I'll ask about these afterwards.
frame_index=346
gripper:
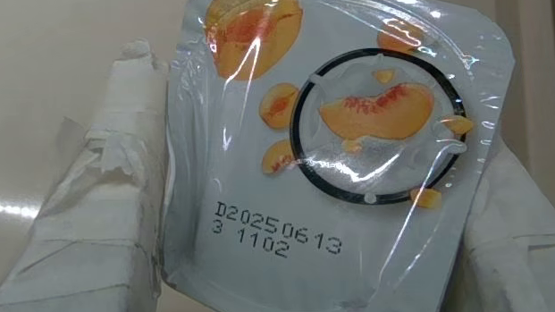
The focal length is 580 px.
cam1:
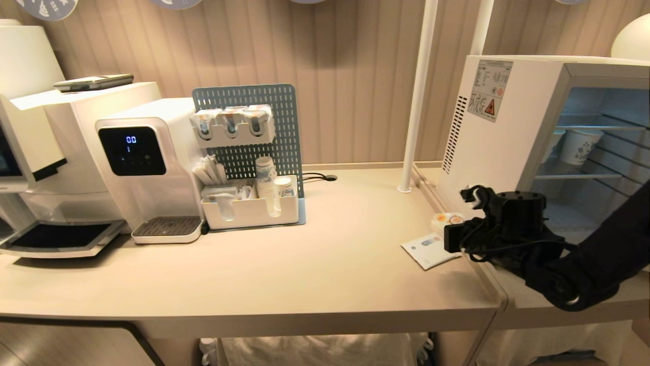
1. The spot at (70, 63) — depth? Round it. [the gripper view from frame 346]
29 centimeters.
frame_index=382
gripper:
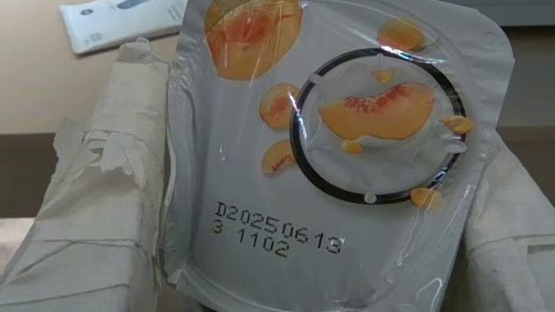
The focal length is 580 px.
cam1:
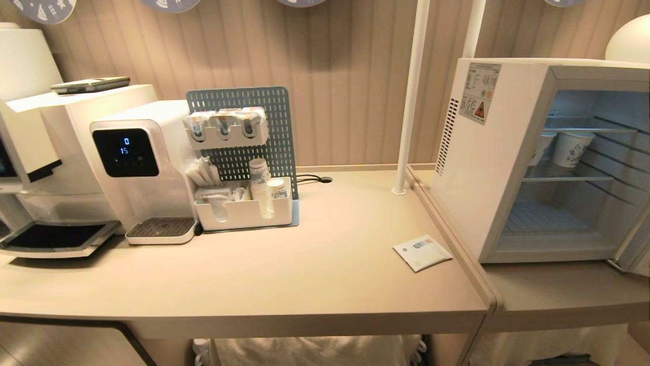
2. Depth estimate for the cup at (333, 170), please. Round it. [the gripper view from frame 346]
11 centimeters.
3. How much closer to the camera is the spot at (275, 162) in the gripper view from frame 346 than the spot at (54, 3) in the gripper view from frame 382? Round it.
47 centimeters.
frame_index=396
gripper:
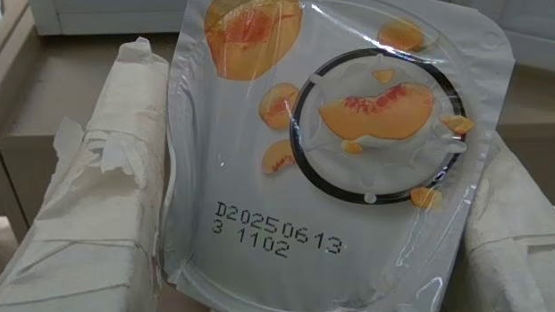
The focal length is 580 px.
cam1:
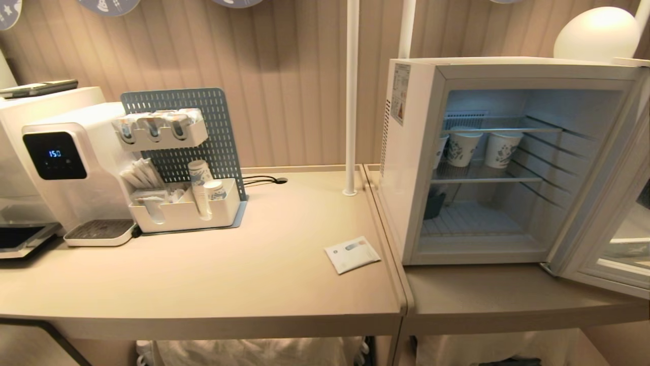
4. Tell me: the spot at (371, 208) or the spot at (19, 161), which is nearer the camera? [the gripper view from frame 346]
The spot at (371, 208).
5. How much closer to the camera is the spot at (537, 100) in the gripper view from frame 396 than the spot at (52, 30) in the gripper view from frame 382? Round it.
8 centimeters.
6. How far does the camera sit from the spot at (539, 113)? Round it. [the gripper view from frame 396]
45 centimeters.
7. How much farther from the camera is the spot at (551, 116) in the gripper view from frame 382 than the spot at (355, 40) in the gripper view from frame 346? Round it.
33 centimeters.
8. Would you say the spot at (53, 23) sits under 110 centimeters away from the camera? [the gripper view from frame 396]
Yes.
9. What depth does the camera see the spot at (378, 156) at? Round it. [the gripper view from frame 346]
11 centimeters.
